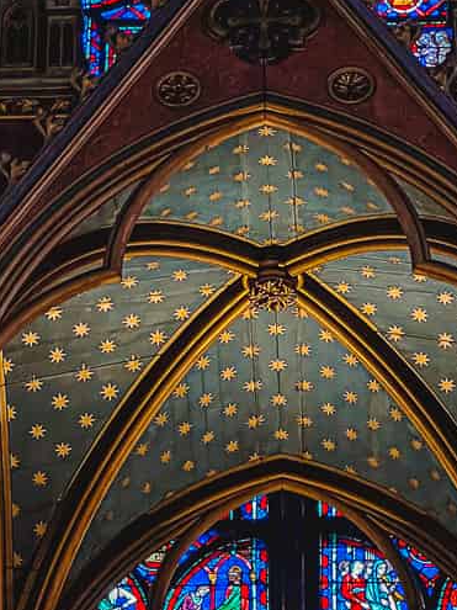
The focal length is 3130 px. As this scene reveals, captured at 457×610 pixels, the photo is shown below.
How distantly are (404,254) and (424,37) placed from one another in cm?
307

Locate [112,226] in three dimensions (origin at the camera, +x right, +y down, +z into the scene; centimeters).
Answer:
(-52, -36, 1417)

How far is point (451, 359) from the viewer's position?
1513cm

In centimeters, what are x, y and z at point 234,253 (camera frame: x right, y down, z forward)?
(3, -24, 1471)

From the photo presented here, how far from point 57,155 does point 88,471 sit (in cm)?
195

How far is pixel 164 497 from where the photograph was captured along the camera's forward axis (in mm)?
15546

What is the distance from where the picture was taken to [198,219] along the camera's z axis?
14.7 m

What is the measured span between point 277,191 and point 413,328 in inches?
41.6

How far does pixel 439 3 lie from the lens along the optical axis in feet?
58.3

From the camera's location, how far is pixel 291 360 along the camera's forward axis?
1547cm

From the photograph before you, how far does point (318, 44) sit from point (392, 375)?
187 centimetres

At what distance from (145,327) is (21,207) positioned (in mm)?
1574

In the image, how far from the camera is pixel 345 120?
1392cm

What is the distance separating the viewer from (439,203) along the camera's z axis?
45.4ft

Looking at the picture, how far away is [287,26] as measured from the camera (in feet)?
46.6

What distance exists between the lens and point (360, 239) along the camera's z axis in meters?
14.6

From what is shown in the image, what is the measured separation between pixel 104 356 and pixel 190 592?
72.7 inches

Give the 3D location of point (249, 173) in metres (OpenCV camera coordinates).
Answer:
(0.10, -0.61, 14.52)
